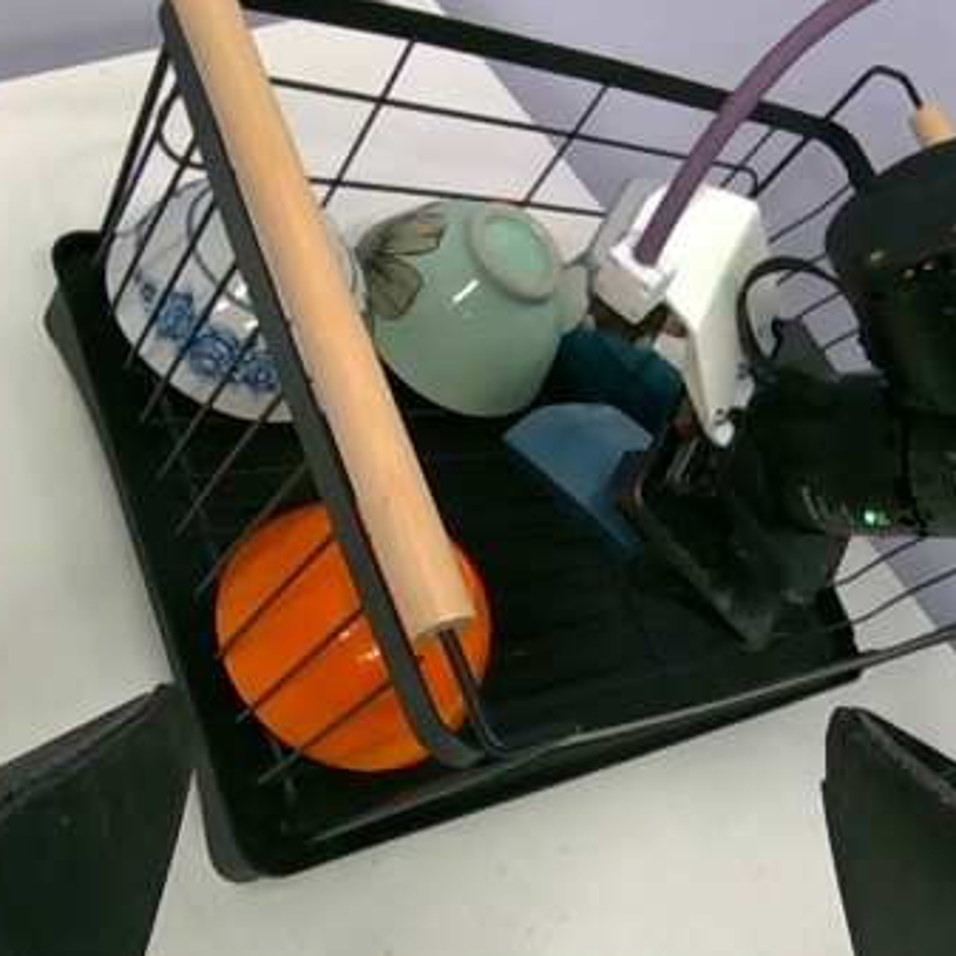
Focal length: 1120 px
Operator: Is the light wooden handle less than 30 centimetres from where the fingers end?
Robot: yep
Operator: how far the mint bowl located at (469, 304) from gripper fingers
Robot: 41.0 centimetres
